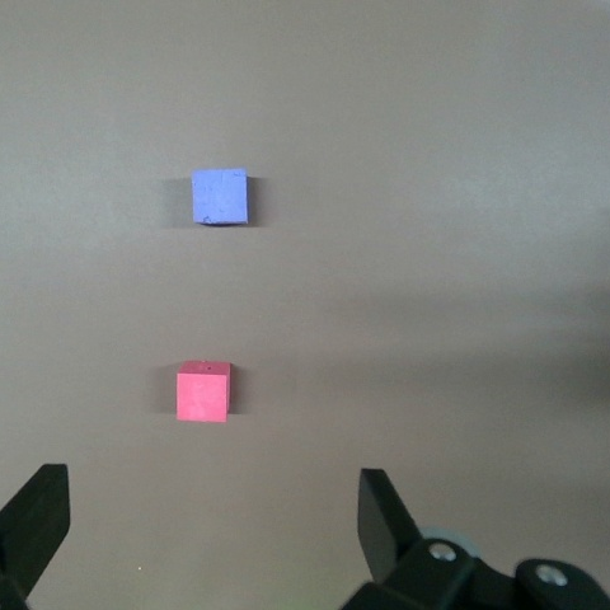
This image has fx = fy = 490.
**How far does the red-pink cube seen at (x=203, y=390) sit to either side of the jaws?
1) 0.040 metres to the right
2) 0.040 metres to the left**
2

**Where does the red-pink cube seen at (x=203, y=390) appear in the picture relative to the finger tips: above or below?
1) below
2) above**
2

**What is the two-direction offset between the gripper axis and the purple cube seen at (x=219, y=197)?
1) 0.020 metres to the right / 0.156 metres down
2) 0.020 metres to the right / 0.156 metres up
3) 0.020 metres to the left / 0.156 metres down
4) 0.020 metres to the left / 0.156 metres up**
4

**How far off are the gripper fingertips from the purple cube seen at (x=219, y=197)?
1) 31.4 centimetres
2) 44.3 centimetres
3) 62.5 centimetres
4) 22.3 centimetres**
2

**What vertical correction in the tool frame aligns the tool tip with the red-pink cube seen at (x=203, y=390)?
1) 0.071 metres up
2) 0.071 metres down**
2

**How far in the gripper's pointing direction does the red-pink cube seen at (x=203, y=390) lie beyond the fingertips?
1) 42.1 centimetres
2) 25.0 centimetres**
1

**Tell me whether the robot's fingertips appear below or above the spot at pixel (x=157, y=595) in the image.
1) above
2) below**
1

